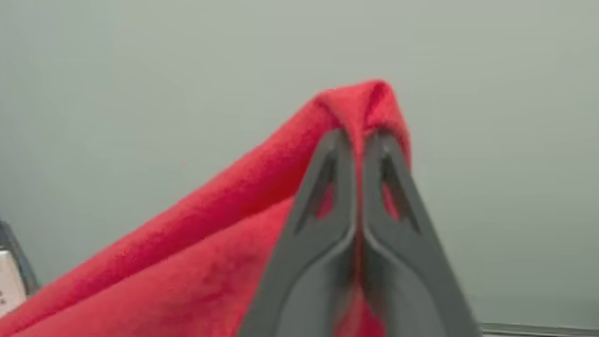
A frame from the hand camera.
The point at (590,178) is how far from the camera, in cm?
65.2
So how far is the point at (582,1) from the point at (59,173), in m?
0.695
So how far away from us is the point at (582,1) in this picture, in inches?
21.1
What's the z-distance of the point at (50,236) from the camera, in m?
0.893
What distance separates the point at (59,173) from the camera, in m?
0.813
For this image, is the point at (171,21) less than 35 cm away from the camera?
No
